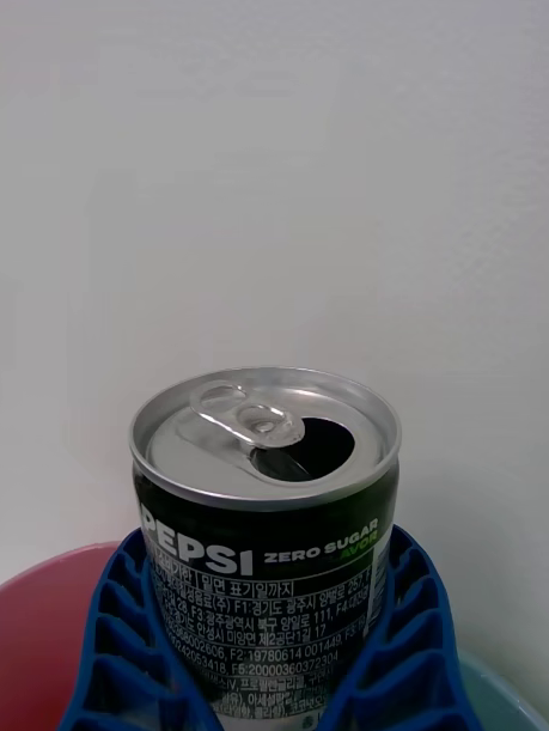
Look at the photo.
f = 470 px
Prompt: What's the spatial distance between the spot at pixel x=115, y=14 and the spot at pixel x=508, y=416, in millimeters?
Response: 222 millimeters.

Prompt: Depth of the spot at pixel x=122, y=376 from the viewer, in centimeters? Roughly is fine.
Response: 28 centimeters.

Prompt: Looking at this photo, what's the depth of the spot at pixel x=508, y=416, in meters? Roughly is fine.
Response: 0.17 meters.

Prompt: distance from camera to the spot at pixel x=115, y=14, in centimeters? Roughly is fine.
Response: 19 centimeters.

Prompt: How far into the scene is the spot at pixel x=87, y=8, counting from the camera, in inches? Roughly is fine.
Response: 8 inches.

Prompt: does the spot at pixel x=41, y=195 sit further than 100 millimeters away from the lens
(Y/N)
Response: Y.

